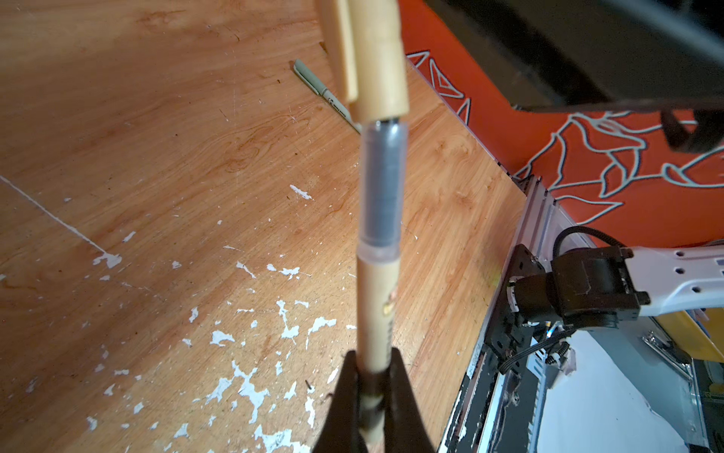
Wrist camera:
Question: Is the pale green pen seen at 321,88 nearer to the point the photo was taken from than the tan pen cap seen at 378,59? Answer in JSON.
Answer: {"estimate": false}

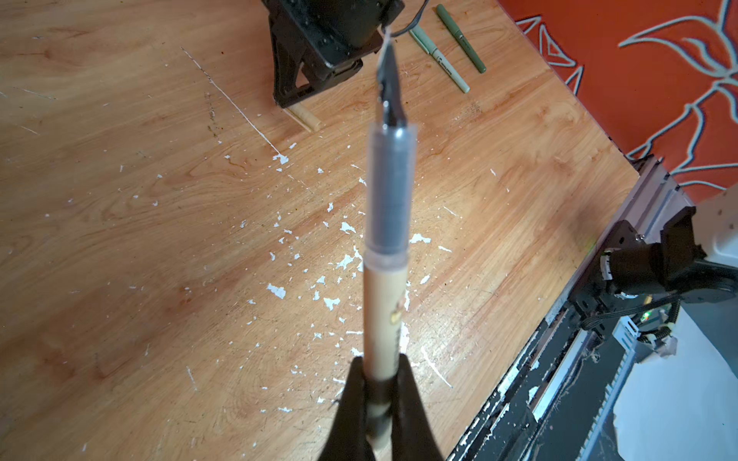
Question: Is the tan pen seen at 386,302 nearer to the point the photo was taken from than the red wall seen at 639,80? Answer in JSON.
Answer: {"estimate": true}

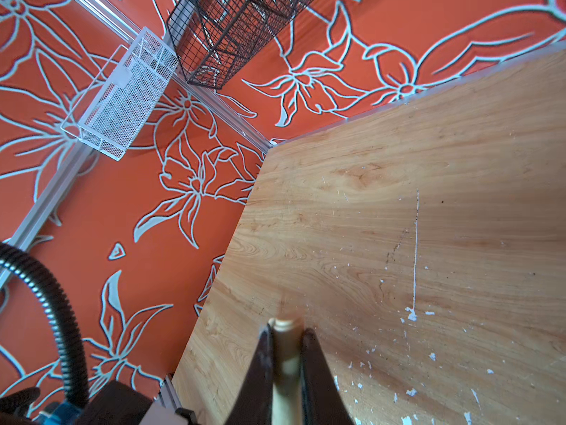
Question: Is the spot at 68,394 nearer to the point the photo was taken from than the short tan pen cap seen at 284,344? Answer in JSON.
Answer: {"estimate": false}

